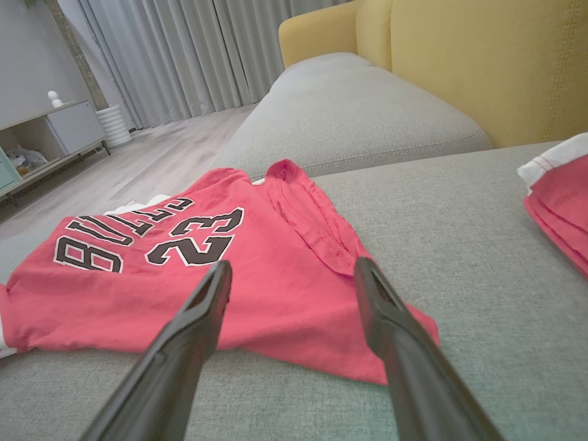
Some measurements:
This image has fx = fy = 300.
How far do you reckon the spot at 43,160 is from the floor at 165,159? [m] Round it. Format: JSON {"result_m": 1.0}
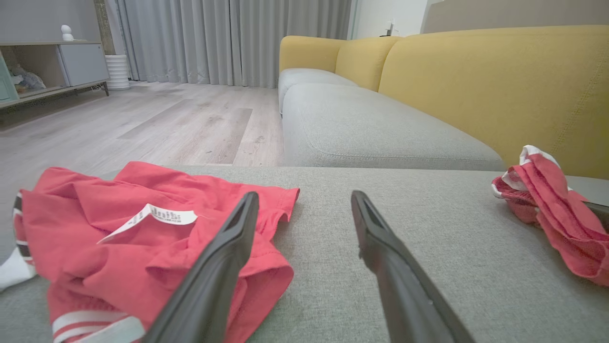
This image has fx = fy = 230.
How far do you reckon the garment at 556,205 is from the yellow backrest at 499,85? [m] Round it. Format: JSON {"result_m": 0.7}
